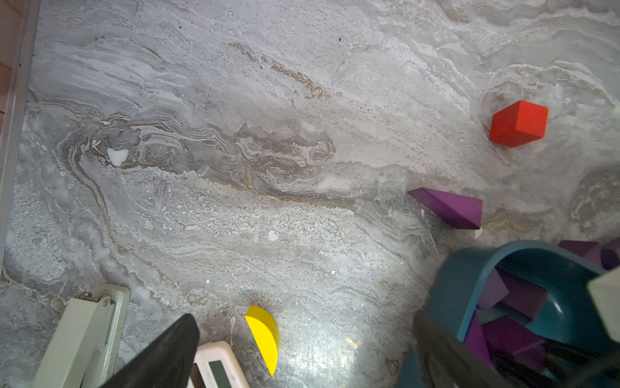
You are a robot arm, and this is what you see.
1. can u tell if the small purple brick at (459,209) is left or right of gripper
right
2. can u tell if the teal storage bin at (521,262) is left or right of gripper
right
3. Moving forward 15 centimetres along where it's aimed, does the hand stay short of the teal storage bin at (521,262)?
no
4. If we only count the gripper's forward direction, how far is the small purple brick at (459,209) from the fingertips? Roughly is fine. Say it as you would aloud.
eleven centimetres
